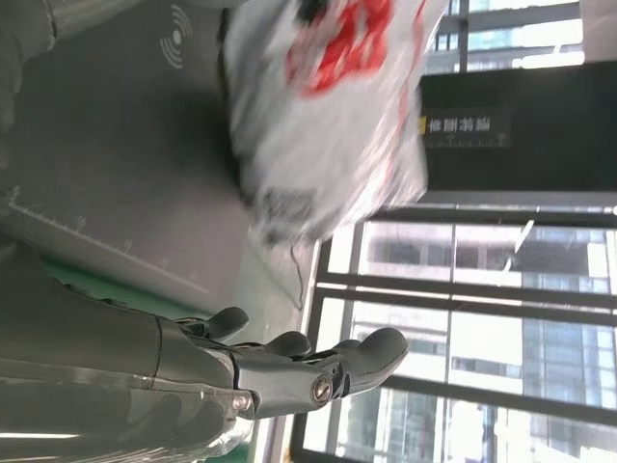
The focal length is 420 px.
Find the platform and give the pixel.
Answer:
[127,145]

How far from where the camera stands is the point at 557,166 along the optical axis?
15.94 inches

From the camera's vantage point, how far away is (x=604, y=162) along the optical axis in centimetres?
39.4

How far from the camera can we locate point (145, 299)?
0.362 metres

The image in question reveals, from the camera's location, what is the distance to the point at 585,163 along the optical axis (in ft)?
1.307

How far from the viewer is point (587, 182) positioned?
0.393 metres

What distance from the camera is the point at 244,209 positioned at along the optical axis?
1.759ft

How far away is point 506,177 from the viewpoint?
41.7 centimetres

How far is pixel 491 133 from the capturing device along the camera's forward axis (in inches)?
17.11

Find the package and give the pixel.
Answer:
(328,106)
